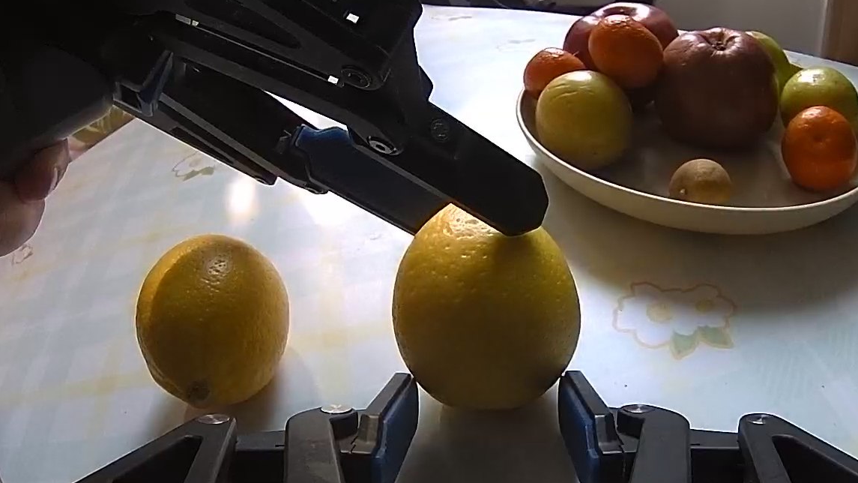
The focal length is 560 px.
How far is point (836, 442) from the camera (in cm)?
14.3
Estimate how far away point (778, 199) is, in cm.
23.4
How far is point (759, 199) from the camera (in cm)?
23.6
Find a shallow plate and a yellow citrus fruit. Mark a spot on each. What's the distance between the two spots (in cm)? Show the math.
Shallow plate: pixel (649, 172), depth ≈ 26.1 cm
Yellow citrus fruit: pixel (486, 308), depth ≈ 12.3 cm
Difference in the image plane ≈ 9.3 cm
Depth difference = 26.1 - 12.3 = 13.8 cm
Straight-line distance = √(difference in the image plane² + depth difference²) = √(9.3² + 13.8²) = 16.6 cm
